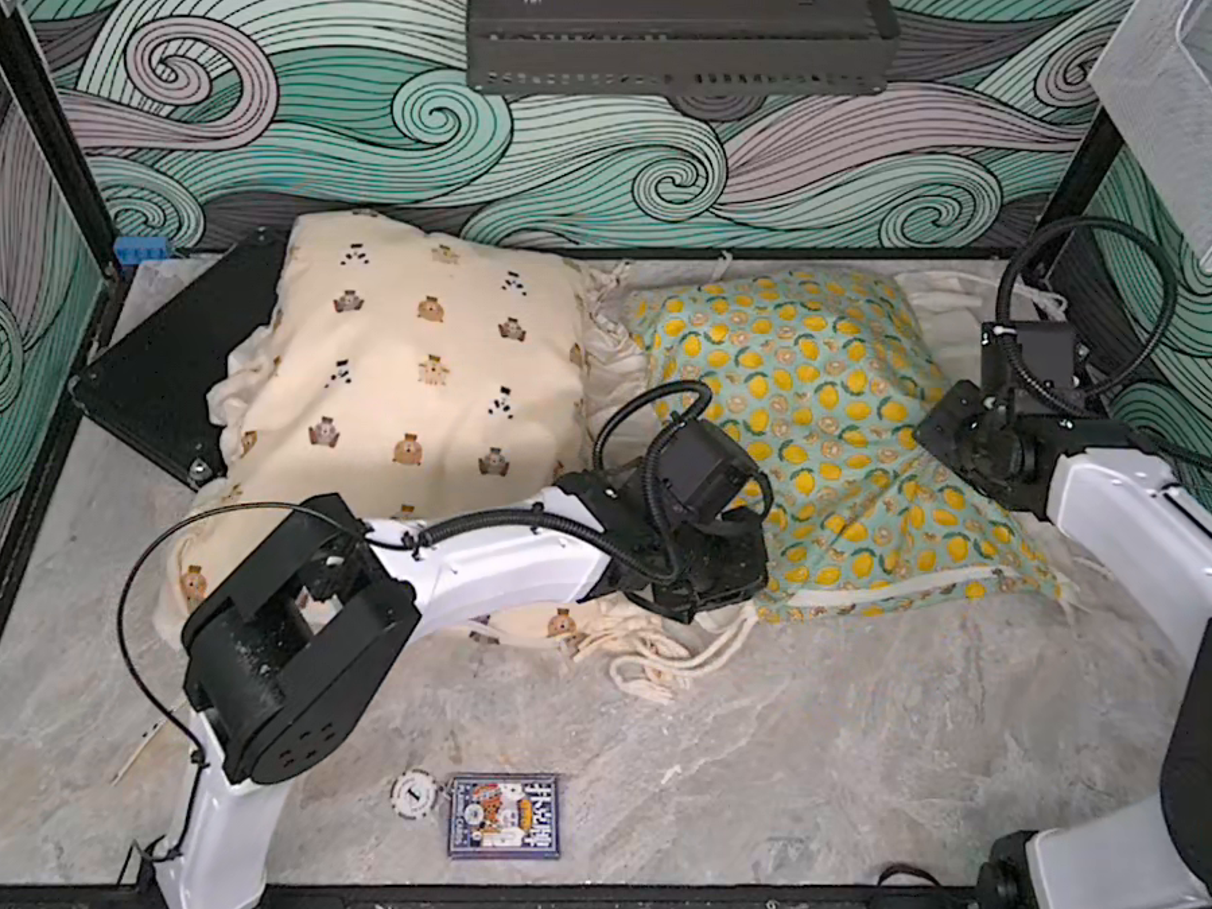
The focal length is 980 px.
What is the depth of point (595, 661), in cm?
90.0
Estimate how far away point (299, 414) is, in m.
0.903
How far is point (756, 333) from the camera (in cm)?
102.0
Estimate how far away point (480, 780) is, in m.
0.815
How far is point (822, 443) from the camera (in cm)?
95.7
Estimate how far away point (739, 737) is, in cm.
85.9
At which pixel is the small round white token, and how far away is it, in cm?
(414, 793), 82.5 cm
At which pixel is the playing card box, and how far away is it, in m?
(488, 815), 0.800 m
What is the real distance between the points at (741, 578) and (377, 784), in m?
0.357
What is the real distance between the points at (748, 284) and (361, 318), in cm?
42.1
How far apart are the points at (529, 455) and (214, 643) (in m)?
0.458
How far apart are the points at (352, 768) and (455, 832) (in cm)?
11.0
